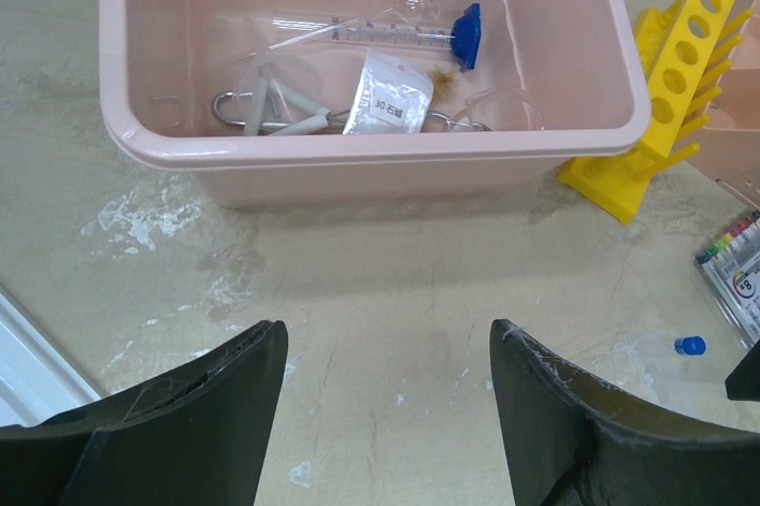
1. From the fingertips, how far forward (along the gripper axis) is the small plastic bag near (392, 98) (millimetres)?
Approximately 248 millimetres.
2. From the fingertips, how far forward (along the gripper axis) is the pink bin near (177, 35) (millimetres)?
Approximately 227 millimetres.
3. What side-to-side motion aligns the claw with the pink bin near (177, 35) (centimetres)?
Left: 14.6 centimetres.
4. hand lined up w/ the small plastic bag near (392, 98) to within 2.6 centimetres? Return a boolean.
False
